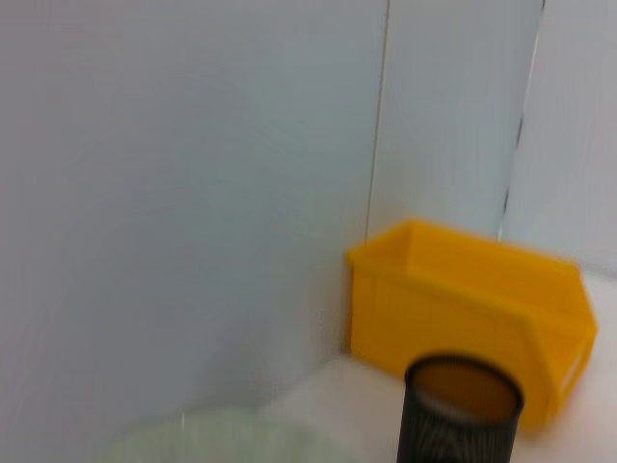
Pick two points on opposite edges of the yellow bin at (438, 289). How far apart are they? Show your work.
True size ≈ 23.3 cm
Edge pixels: (352, 292), (588, 357)
Size in the image = √((588 - 352)² + (357 - 292)²) = 245 px
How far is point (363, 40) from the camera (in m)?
0.510
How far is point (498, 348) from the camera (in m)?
0.487
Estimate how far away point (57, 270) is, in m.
0.345
